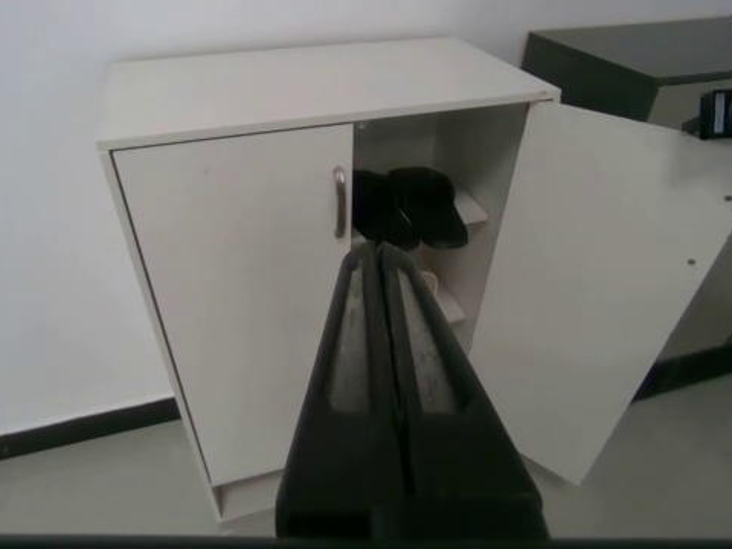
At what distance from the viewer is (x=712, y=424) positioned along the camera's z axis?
129.2cm

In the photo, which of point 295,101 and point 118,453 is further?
point 118,453

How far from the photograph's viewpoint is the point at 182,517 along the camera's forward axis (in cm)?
97.6

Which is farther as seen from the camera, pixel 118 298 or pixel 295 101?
pixel 118 298

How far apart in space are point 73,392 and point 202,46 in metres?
0.74

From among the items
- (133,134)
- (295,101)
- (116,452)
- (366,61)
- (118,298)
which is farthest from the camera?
(116,452)

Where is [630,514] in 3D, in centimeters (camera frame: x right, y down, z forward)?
(56.4, 51.3, 109.0)

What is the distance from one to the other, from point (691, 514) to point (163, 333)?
3.868ft

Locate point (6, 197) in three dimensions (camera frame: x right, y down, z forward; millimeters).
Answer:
(-543, -117, 726)

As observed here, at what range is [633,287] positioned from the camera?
2.230ft

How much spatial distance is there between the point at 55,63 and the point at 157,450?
79.1 cm

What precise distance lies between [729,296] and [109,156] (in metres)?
1.24

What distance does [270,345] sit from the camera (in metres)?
0.69

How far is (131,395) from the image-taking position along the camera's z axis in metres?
1.05

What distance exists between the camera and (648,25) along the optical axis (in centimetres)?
92.5

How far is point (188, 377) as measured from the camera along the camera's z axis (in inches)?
26.25

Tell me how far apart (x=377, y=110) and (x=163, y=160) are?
223 mm

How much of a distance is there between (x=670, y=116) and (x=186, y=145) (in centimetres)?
63.2

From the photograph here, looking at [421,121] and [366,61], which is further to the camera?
[421,121]

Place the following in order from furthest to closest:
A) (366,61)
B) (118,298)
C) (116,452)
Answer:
(116,452) → (118,298) → (366,61)

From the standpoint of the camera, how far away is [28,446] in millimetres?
1020

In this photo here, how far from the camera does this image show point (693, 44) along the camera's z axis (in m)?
0.82

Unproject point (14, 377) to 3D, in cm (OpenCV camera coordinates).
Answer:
(-67.5, 19.8, 91.9)
